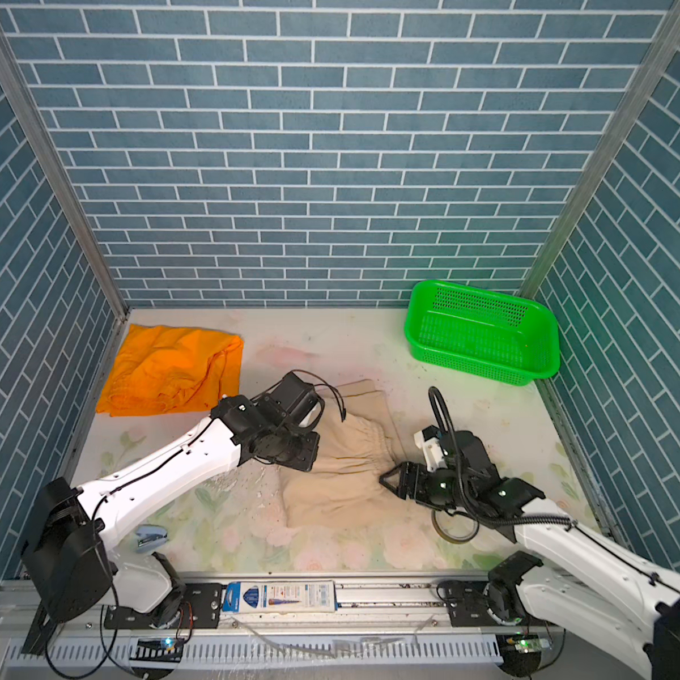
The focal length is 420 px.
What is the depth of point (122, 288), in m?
1.24
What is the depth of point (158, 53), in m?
0.78
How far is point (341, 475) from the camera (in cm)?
86.4
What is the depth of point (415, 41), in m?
0.77
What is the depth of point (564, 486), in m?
0.91
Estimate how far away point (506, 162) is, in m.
0.95
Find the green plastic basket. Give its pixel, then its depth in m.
(494, 336), 1.180 m
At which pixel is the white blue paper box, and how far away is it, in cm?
(238, 596), 75.3 cm
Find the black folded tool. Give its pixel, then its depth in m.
(40, 634), 0.704 m
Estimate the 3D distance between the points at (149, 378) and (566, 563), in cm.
90.4
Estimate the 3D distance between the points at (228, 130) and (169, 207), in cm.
25.0
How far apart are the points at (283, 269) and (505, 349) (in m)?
0.65
